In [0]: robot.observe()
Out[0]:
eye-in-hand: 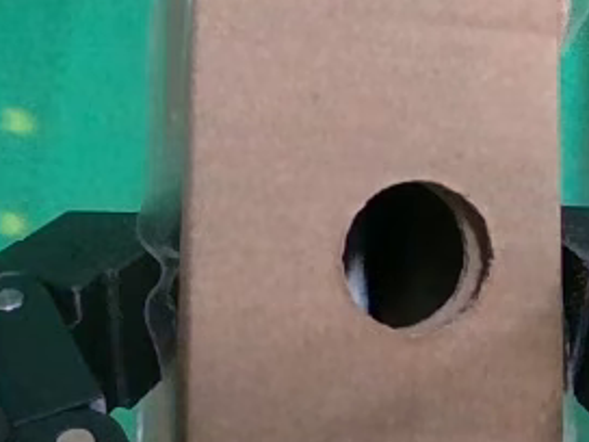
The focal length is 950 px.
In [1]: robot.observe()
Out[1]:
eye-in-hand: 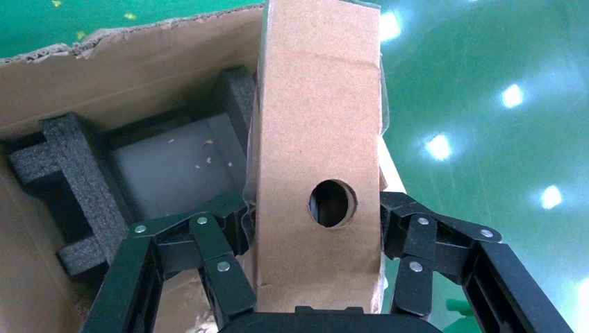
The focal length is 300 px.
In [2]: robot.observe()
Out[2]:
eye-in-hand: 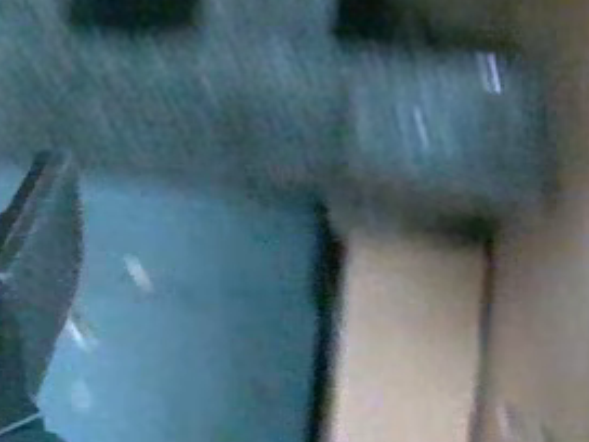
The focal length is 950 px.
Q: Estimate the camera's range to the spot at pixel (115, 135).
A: 27.9 centimetres
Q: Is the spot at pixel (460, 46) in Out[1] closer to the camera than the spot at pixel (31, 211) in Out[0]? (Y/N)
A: N
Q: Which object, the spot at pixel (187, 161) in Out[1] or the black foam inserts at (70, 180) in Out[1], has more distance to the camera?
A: the spot at pixel (187, 161) in Out[1]
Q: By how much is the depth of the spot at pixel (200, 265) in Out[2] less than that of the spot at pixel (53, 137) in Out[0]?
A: 15.3 centimetres
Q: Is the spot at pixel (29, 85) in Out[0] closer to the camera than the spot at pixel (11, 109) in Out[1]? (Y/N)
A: N
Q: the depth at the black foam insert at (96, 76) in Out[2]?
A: 27.5 centimetres
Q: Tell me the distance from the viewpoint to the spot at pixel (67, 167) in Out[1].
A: 39.3 centimetres
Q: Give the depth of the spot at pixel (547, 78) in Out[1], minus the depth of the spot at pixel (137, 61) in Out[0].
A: 27.0 centimetres
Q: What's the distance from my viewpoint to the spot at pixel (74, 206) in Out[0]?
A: 51.8 centimetres
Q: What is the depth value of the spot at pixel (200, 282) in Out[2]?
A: 36.7 centimetres
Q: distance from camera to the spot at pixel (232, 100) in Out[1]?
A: 50.1 centimetres
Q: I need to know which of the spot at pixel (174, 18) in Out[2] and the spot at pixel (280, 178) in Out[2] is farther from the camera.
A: the spot at pixel (174, 18) in Out[2]
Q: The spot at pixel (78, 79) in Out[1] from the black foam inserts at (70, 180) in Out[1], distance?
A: 13.9 centimetres
